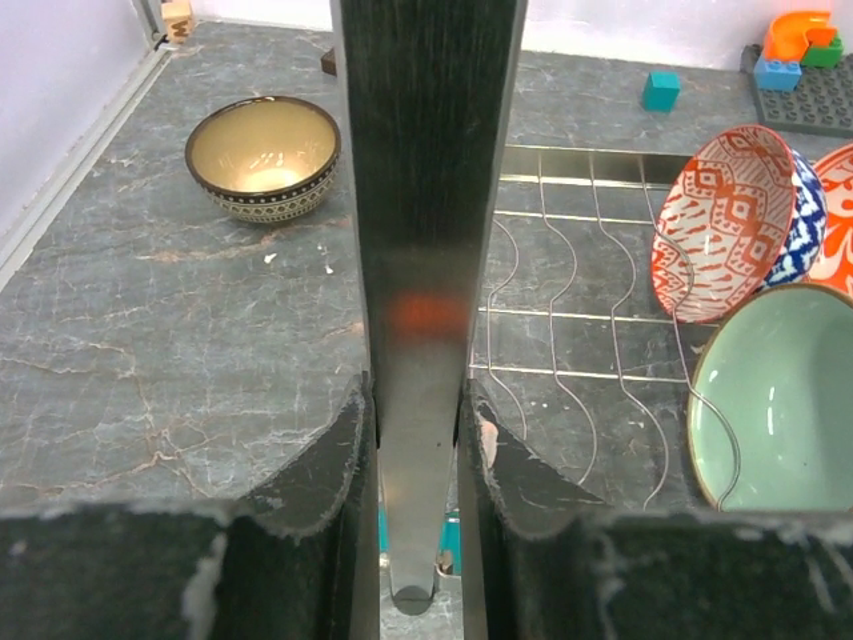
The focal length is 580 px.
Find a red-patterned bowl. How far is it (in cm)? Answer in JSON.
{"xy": [732, 200], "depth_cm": 34.8}
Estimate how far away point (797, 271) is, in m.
0.296
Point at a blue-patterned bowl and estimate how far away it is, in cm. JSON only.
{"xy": [799, 254], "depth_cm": 29.2}
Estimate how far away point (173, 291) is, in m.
0.418
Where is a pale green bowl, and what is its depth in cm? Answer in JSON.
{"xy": [813, 386], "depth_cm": 28.6}
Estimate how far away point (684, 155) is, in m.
0.499
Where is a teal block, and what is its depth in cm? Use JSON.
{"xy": [661, 90], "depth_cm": 52.8}
